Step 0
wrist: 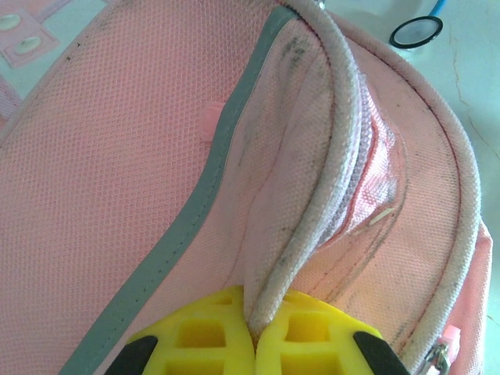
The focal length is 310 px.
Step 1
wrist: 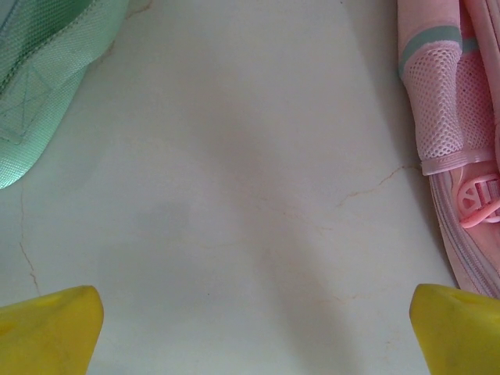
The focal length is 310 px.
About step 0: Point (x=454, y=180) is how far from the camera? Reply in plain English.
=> It's roughly 9.0 centimetres from the lens.
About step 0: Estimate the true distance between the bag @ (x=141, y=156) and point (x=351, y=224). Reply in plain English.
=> About 7.2 centimetres apart.
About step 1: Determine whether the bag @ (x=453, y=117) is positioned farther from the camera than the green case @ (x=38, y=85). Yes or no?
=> yes
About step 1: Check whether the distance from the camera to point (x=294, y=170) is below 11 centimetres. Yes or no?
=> no
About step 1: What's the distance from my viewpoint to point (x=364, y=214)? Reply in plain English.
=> I'd estimate 22.1 centimetres.
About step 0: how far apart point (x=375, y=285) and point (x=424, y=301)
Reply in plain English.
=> Estimated: 1.3 centimetres.
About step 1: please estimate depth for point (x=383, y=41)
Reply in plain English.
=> Depth: 24.1 centimetres.
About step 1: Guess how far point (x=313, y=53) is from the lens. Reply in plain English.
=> About 22.3 centimetres.
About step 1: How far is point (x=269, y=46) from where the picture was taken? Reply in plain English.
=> I'd estimate 21.5 centimetres.
